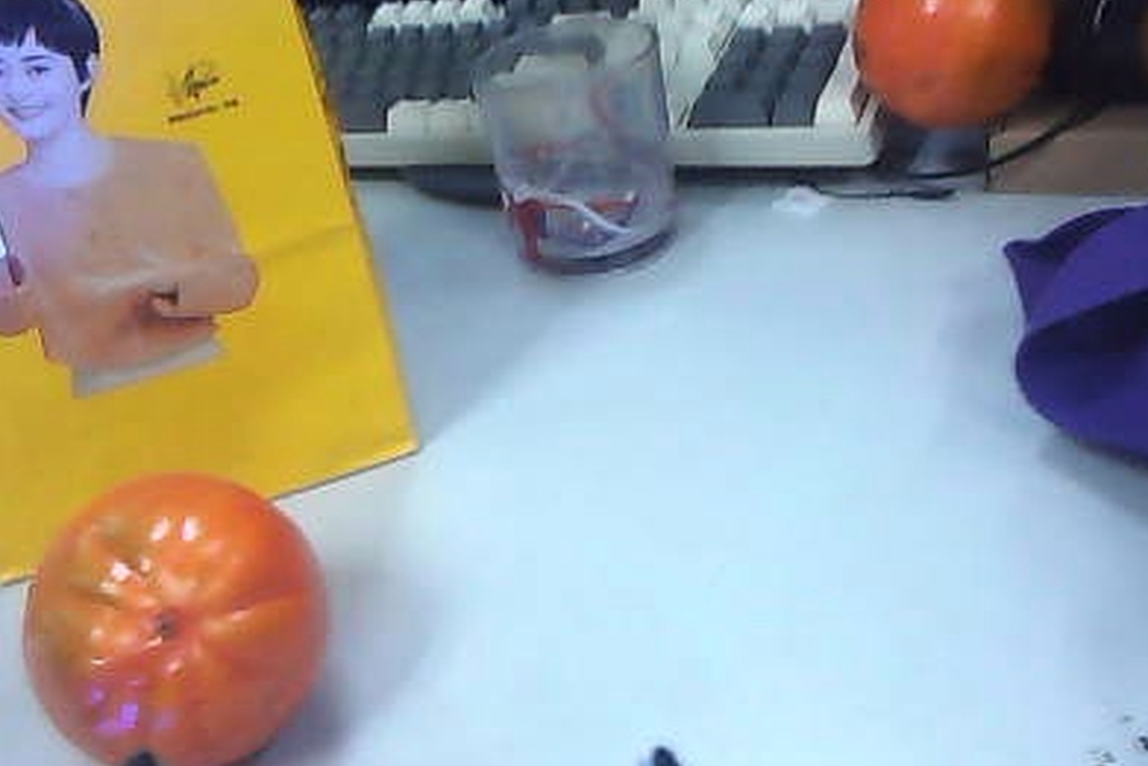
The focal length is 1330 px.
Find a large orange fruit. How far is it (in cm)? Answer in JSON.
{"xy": [955, 24], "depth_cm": 52.3}
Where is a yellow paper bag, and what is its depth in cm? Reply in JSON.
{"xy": [74, 168], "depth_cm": 40.3}
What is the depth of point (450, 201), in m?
0.662
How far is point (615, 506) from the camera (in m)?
0.430
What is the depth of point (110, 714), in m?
0.326
